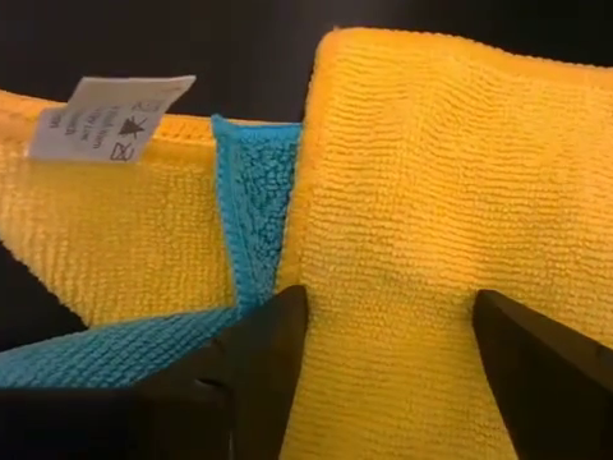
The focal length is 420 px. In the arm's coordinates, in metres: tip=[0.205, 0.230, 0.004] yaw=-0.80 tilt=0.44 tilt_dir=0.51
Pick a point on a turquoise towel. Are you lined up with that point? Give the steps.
Turquoise towel: pixel (105, 357)
Spot straight below the gripper: (395, 304)
Offset right in the picture ≈ -0.068 m
Offset up in the picture ≈ -0.010 m
Picture right, in the arm's axes = (cos(yaw), sin(yaw)) = (cos(-0.80), sin(-0.80)) = (0.697, -0.717)
Picture up, in the arm's axes = (-sin(yaw), cos(yaw)) = (0.717, 0.697)
Move = offset right × picture right + offset up × picture up = -0.068 × (0.697, -0.717) + (-0.010) × (0.717, 0.697) = (-0.055, 0.042) m
Target = tip + move = (0.205, 0.230) + (-0.055, 0.042) = (0.150, 0.272) m
Length of the move = √((-0.055)² + 0.042²) = 0.069 m
Lined up (within 0.02 m)? 0.069 ≥ 0.02, so no
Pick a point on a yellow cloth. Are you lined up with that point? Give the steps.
Yellow cloth: pixel (107, 225)
Spot straight below the gripper: (395, 304)
Offset right in the picture ≈ -0.074 m
Offset up in the picture ≈ 0.020 m
Picture right, in the arm's axes = (cos(yaw), sin(yaw)) = (cos(-0.80), sin(-0.80)) = (0.697, -0.717)
Picture up, in the arm's axes = (-sin(yaw), cos(yaw)) = (0.717, 0.697)
Move = offset right × picture right + offset up × picture up = -0.074 × (0.697, -0.717) + 0.020 × (0.717, 0.697) = (-0.037, 0.067) m
Target = tip + move = (0.205, 0.230) + (-0.037, 0.067) = (0.168, 0.297) m
Length of the move = √((-0.037)² + 0.067²) = 0.077 m
Lined up (within 0.02 m)? 0.077 ≥ 0.02, so no
